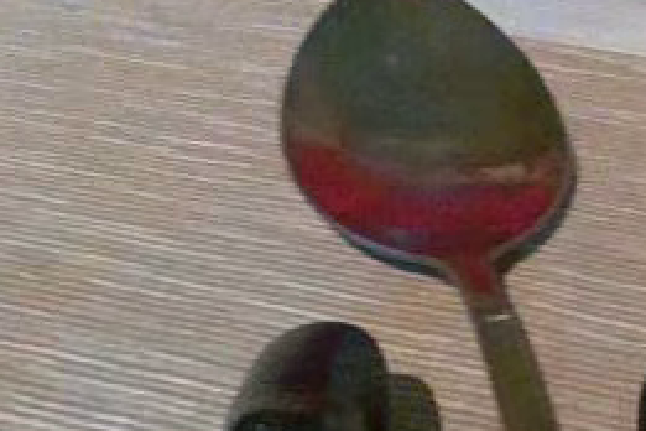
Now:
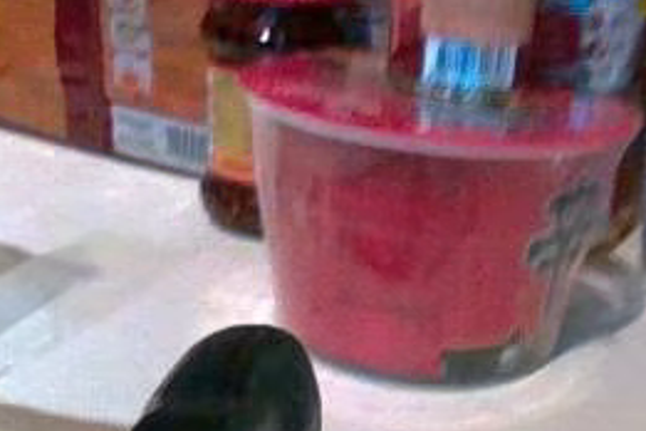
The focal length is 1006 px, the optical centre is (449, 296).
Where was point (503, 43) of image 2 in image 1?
out of view
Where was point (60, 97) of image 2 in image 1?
out of view
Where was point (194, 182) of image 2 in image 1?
out of view
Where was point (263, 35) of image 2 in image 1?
out of view
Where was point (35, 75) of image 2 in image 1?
out of view
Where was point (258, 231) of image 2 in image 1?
out of view
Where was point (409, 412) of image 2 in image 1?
out of view
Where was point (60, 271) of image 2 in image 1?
out of view
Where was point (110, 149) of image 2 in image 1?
out of view
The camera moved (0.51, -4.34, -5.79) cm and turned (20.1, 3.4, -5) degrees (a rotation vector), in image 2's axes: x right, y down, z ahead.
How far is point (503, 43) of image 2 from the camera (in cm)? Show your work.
Match in image 1: out of view, so can't triangulate
Estimated depth: about 32.5 cm
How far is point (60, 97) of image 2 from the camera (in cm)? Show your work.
Match in image 1: out of view, so can't triangulate
Estimated depth: about 48.8 cm
